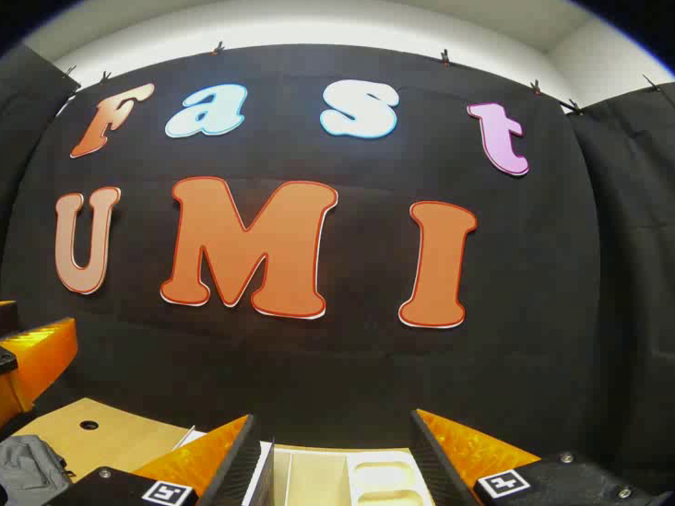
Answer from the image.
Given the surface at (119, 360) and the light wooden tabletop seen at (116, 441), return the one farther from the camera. The surface at (119, 360)
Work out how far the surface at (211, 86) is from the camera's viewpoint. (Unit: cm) About 65.4 cm
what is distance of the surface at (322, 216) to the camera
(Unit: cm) About 60.0 cm
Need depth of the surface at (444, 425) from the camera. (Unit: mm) About 111 mm
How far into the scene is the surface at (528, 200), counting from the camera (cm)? About 64.5 cm
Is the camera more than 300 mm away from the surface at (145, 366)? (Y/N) Y
